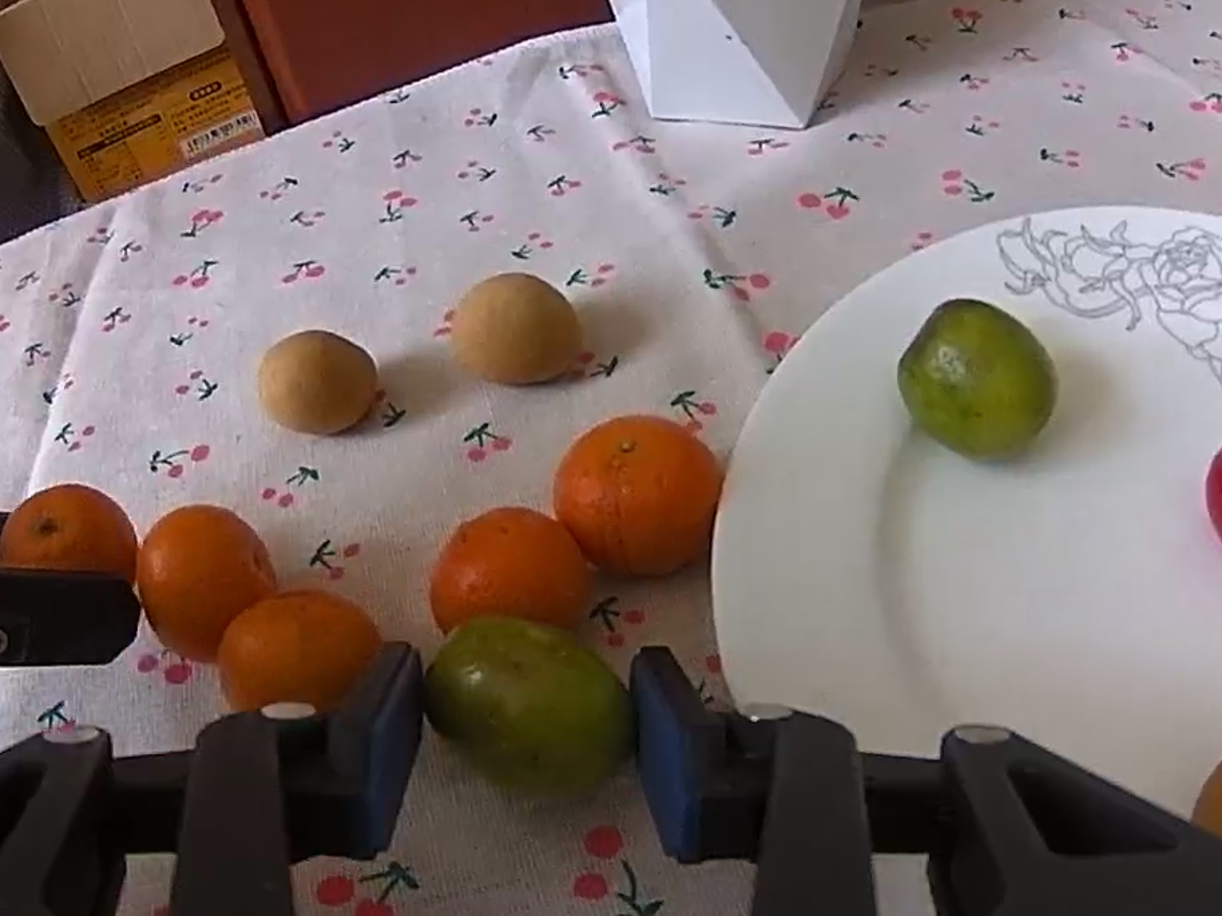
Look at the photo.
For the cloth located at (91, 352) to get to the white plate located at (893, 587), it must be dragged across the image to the right.
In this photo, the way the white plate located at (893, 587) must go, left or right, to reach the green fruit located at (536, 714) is left.
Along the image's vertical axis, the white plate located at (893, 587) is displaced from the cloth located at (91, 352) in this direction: down.
